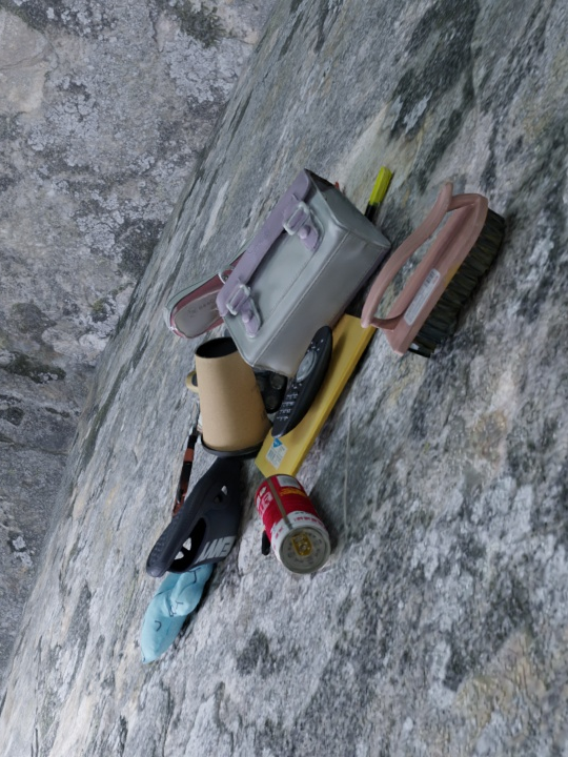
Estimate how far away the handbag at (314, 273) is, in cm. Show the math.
Opposite edges: (352, 203), (240, 354)
Real span across the line of sight ≈ 21.6 cm
Span in pixels = √((352 - 240)² + (354 - 203)²) = 188 px
Focal length ≈ 970 px
Distance = focal length × real span / span in pixels = 970 × 21.6 / 188 = 111.4 cm
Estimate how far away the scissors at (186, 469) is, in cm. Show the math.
Opposite edges: (198, 406), (174, 515)
Real span across the line of sight ≈ 15.3 cm
Span in pixels = √((198 - 174)² + (515 - 406)²) = 112 px
Distance = focal length × real span / span in pixels = 970 × 15.3 / 112 = 132.5 cm
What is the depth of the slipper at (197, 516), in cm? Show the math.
Opposite edges: (235, 456), (157, 577)
Real span across the line of sight ≈ 17.9 cm
Span in pixels = √((235 - 157)² + (577 - 456)²) = 144 px
Distance = focal length × real span / span in pixels = 970 × 17.9 / 144 = 120.6 cm
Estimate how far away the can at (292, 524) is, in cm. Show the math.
Opposite edges: (262, 481), (315, 572)
Real span across the line of sight ≈ 10.3 cm
Span in pixels = √((315 - 262)² + (572 - 481)²) = 105 px
Distance = focal length × real span / span in pixels = 970 × 10.3 / 105 = 95.2 cm
